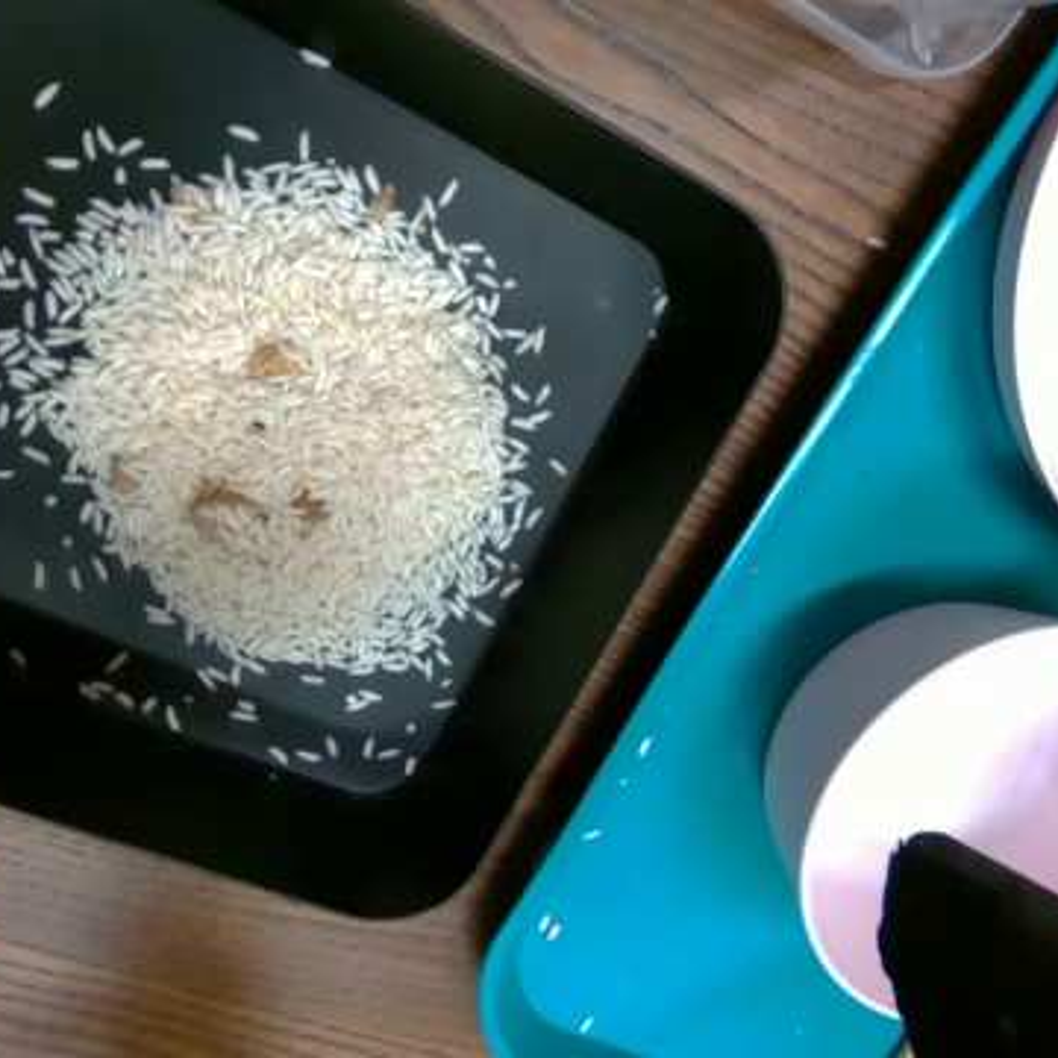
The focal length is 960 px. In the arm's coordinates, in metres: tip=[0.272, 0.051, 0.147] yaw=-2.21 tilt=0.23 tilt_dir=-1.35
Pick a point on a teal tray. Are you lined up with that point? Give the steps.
Teal tray: pixel (648, 956)
Going straight down, the gripper lands at: (337, 509)
Offset right in the picture ≈ 0.095 m
Offset up in the picture ≈ -0.153 m
Picture right, in the arm's axes = (cos(yaw), sin(yaw)) = (cos(-2.21), sin(-2.21)) = (-0.597, -0.803)
Picture up, in the arm's axes = (-sin(yaw), cos(yaw)) = (0.803, -0.597)
Move = offset right × picture right + offset up × picture up = 0.095 × (-0.597, -0.803) + (-0.153) × (0.803, -0.597) = (-0.180, 0.015) m
New position = tip + move = (0.272, 0.051) + (-0.180, 0.015) = (0.092, 0.066) m
Length of the move = √((-0.180)² + 0.015²) = 0.181 m
Lined up (within 0.02 m)? 0.181 ≥ 0.02, so no
